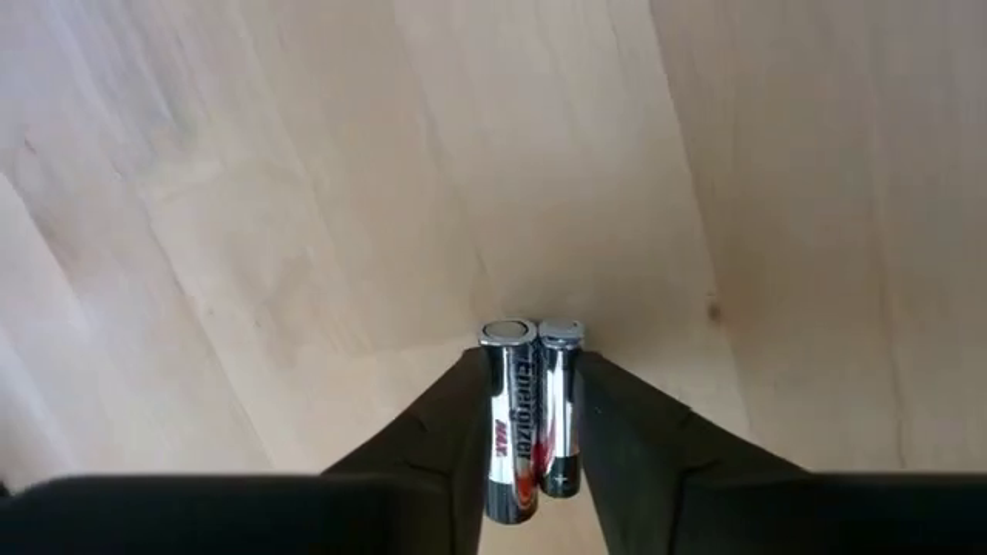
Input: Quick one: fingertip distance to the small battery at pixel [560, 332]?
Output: Around 9 mm.
